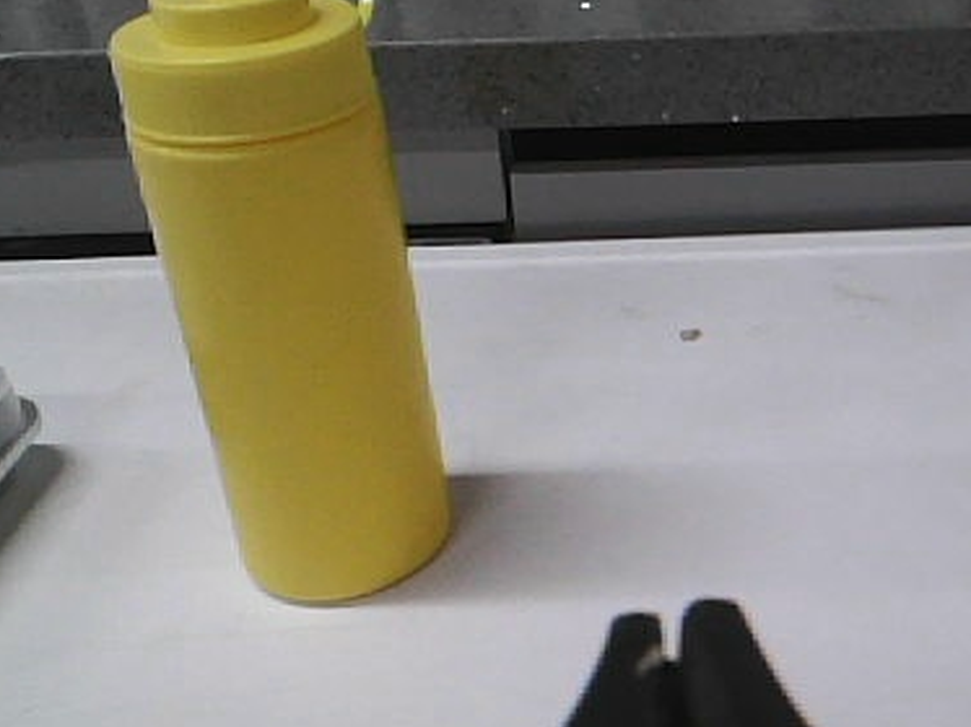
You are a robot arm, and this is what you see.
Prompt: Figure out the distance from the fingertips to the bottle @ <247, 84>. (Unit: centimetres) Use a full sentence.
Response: The distance from the fingertips to the bottle @ <247, 84> is 22.8 centimetres.

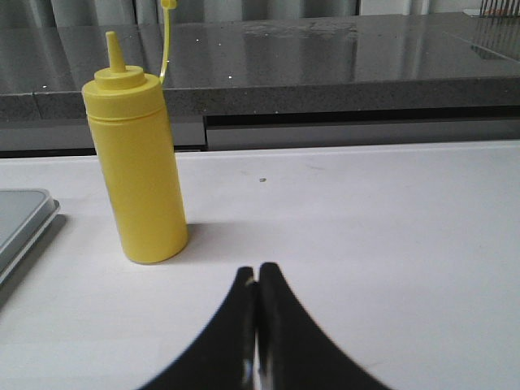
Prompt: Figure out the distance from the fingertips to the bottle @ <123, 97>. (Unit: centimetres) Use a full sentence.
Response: The distance from the fingertips to the bottle @ <123, 97> is 23.0 centimetres.

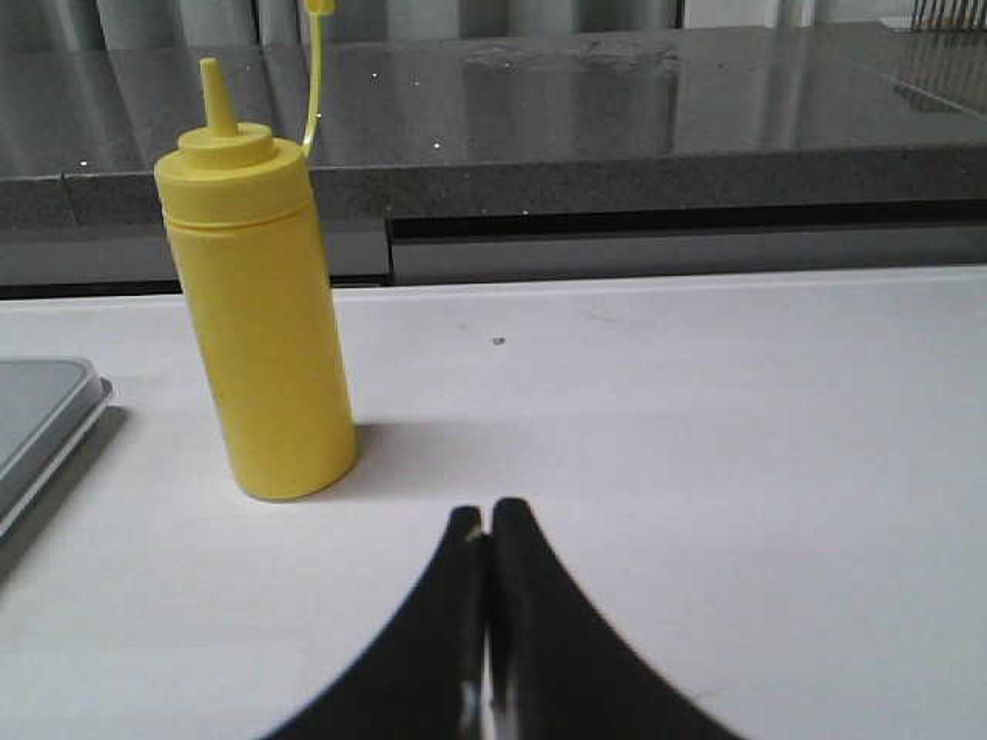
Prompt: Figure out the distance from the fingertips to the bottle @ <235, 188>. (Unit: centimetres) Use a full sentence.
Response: The distance from the fingertips to the bottle @ <235, 188> is 22.8 centimetres.

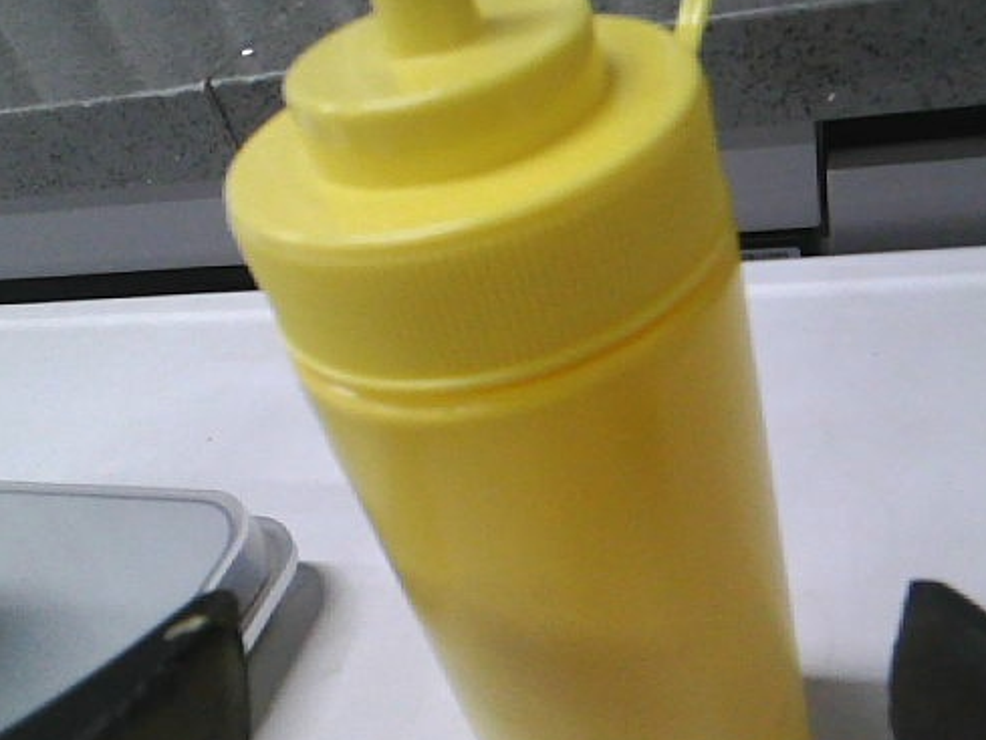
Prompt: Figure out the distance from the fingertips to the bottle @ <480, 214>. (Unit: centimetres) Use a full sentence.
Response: The distance from the fingertips to the bottle @ <480, 214> is 5.3 centimetres.

